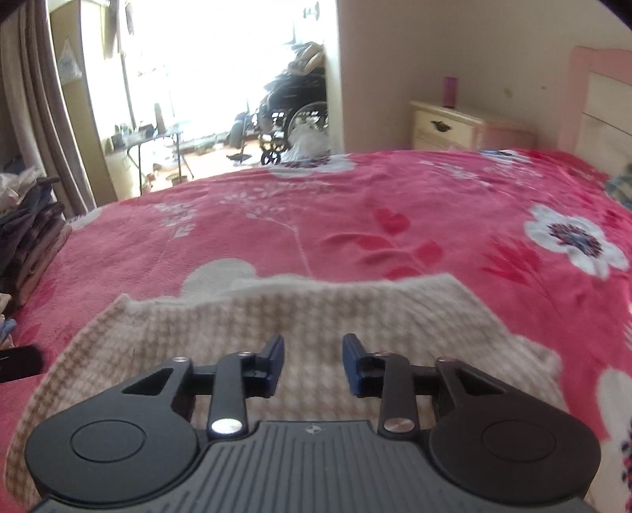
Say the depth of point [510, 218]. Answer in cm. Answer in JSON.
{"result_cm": 44.3}

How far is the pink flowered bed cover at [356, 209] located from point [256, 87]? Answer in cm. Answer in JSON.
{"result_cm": 279.5}

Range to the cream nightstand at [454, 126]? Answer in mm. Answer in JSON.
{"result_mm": 1079}

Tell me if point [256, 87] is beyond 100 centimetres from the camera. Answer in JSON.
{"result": true}

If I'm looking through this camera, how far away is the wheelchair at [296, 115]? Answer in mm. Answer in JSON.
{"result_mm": 1790}

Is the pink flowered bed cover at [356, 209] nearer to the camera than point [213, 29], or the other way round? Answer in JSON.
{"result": "pink flowered bed cover at [356, 209]"}

